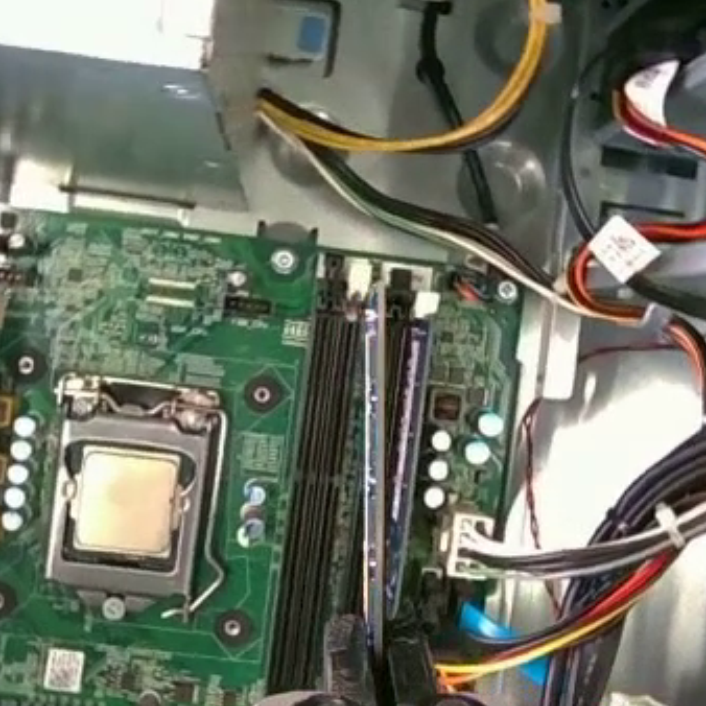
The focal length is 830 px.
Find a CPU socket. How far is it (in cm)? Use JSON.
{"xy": [140, 443], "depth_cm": 25.7}
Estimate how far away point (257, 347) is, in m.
0.265
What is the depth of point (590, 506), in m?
0.286
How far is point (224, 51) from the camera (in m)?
0.144
